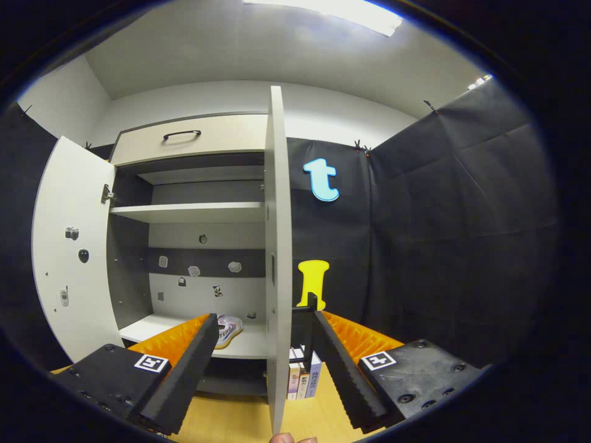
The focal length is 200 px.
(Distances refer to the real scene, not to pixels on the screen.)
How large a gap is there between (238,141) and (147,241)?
58.4 cm

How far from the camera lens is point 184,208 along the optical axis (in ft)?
1.443

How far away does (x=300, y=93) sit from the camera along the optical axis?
5.757ft

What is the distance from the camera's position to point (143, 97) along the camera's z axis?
1.142 m

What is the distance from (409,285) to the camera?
0.791 m

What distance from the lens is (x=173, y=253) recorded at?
664 millimetres

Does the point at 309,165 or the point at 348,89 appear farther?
the point at 348,89

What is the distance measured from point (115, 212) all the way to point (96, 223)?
0.290ft

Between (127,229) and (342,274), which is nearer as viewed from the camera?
(127,229)

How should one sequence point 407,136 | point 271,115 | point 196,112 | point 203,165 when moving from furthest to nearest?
point 196,112 → point 407,136 → point 203,165 → point 271,115

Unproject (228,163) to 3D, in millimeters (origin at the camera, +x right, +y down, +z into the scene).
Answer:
(-191, -196, 533)

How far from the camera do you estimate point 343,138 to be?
50.19 inches

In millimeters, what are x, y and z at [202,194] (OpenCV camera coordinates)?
(-368, -127, 716)

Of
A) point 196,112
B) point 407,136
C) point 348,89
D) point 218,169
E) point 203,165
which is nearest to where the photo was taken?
point 203,165

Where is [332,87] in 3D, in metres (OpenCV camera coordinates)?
(0.595, -2.030, 2.040)

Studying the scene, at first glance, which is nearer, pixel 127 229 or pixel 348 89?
pixel 127 229

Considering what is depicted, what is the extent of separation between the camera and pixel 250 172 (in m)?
0.652

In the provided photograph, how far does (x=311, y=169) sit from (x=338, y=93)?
1766 millimetres

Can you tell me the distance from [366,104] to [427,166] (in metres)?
1.876

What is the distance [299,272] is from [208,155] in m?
0.767

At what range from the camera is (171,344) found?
0.076 m

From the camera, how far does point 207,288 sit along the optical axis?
2.169 feet

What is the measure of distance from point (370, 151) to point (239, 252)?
3.652 feet
